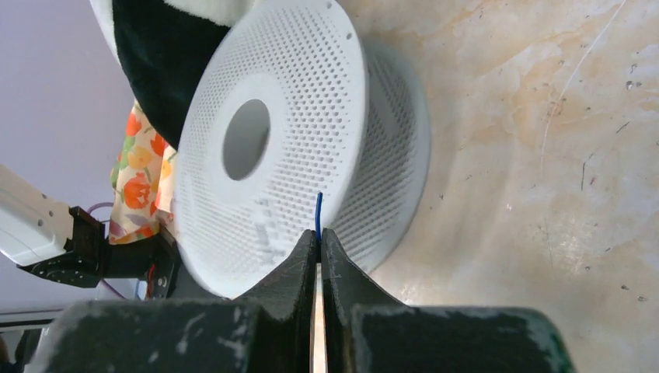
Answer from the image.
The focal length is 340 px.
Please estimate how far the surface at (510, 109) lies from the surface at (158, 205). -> Estimated: 0.370 m.
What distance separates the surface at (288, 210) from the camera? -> Somewhere near 0.169 m.
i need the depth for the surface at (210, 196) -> It's roughly 0.224 m from the lens.
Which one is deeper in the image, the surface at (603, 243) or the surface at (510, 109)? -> Probably the surface at (510, 109).
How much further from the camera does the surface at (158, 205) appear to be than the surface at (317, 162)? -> The gap is 0.224 m.
